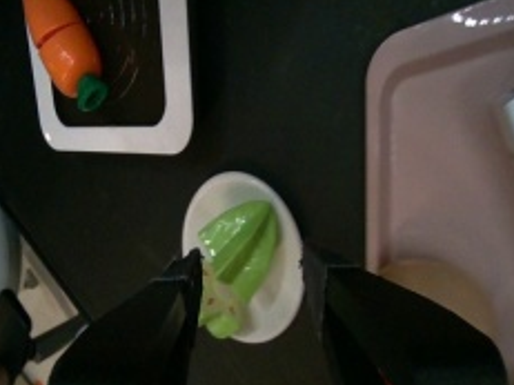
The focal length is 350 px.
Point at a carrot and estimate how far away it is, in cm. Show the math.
Pixel: (56, 25)
Edges: (40, 52), (86, 29)
Span in pixels = sqrt((86 - 40)^2 + (52 - 29)^2) = 51 px
Physical span: about 3.1 cm
Distance from the camera = focal length * physical span / span in pixels = 350 * 3.1 / 51 = 21.3 cm
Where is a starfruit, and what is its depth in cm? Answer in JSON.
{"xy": [234, 257], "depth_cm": 22.0}
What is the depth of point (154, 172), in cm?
28.1
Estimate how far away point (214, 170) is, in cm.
25.5
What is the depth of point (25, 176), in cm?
36.5
